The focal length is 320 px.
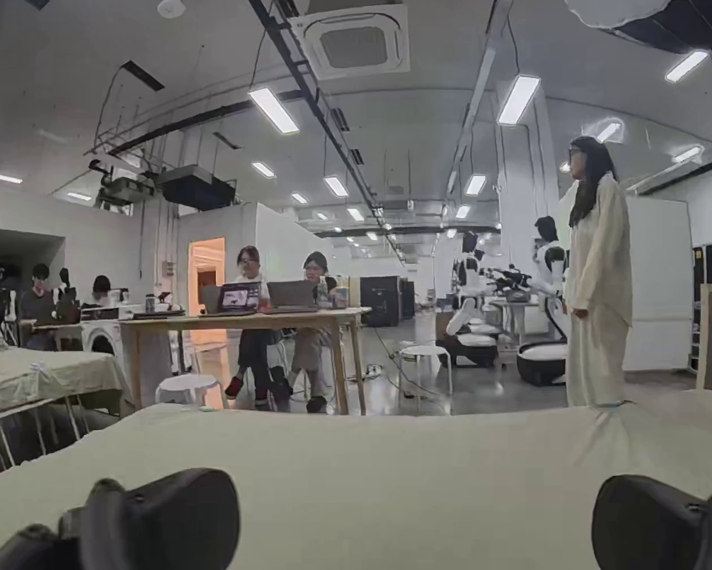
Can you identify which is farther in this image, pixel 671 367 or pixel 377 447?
pixel 671 367

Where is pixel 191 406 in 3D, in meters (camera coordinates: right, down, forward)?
(-0.586, 0.395, 0.986)

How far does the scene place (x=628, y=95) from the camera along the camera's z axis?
13.385 feet

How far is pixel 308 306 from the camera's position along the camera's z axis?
204.6 centimetres

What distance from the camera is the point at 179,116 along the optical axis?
206.06 inches

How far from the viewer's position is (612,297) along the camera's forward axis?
0.986 meters

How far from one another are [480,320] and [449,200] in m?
4.722

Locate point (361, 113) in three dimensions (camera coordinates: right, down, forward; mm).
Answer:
(-3, -3740, 6487)

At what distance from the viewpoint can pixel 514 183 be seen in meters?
5.266

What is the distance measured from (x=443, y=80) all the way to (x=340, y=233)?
4414 mm

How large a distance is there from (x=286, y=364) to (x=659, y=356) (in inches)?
137.01

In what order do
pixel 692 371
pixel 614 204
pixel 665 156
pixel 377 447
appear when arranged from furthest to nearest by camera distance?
1. pixel 665 156
2. pixel 692 371
3. pixel 614 204
4. pixel 377 447

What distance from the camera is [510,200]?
5290 millimetres

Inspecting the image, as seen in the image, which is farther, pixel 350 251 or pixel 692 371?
pixel 350 251

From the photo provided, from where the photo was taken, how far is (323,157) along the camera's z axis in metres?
7.276

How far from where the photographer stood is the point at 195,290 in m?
7.143

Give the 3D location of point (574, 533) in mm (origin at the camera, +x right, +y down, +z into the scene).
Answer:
(287, 342, 279)

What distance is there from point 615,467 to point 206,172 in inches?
286.27

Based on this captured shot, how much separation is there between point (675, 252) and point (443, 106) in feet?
17.558

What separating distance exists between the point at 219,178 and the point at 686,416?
8.138m

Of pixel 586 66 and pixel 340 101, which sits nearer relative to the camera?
pixel 586 66

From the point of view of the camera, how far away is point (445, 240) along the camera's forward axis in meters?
7.437

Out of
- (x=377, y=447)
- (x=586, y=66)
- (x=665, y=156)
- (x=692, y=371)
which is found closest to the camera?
(x=377, y=447)
